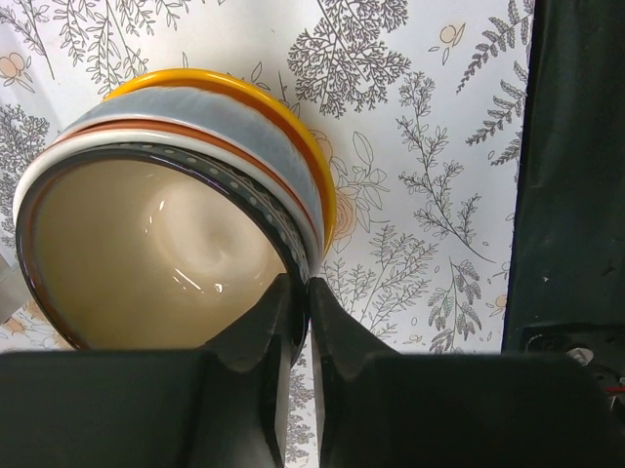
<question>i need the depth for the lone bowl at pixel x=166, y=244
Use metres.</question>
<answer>Around 0.177 meters.</answer>
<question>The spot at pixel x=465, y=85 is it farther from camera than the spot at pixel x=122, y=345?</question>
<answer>Yes.</answer>
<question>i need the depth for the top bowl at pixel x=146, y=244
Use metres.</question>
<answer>Around 0.173 meters.</answer>
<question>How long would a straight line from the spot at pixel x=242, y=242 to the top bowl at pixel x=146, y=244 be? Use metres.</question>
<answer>Around 0.043 meters.</answer>
